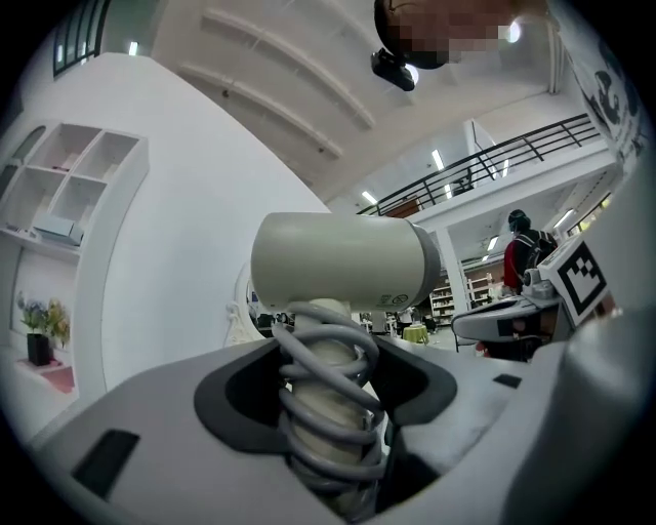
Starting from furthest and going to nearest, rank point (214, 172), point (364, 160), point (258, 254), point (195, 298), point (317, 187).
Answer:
point (317, 187) > point (364, 160) > point (214, 172) > point (195, 298) > point (258, 254)

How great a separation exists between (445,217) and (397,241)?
3.272m

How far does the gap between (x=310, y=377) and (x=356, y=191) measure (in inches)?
221.28

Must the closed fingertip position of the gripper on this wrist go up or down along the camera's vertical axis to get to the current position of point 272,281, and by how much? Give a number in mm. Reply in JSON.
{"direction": "up", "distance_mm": 42}

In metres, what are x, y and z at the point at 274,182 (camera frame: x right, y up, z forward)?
(-0.429, 0.666, 1.148)

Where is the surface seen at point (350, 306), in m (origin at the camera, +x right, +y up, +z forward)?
(0.016, -0.029, 0.102)

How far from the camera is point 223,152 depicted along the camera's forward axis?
86.5 centimetres

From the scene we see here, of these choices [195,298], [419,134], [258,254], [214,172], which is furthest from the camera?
[419,134]

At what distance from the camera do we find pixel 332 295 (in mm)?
99

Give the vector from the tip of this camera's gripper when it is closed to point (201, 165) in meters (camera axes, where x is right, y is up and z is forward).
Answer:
(-0.817, 0.686, 0.630)

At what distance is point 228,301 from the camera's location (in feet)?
2.392

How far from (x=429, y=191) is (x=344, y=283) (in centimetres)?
372.8

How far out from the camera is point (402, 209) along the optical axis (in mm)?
3170

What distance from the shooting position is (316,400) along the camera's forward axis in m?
0.069

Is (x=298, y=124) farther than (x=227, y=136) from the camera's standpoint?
Yes

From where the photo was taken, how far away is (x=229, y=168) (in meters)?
0.881

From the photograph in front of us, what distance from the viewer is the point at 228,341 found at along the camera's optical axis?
0.661 meters

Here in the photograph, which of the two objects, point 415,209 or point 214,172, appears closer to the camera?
point 214,172

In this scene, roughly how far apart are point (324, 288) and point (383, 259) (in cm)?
4.3

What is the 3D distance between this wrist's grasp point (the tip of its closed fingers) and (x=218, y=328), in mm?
830

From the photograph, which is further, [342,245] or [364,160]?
[364,160]

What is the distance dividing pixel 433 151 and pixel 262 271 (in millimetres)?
5563

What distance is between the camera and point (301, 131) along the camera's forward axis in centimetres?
349.3

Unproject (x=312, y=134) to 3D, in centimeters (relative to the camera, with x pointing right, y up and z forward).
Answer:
(-40.2, 354.5, 354.6)

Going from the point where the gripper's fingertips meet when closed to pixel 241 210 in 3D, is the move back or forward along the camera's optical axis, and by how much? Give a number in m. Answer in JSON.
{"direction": "forward", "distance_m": 0.787}

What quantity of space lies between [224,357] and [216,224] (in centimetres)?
95.8

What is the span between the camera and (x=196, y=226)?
0.689 m
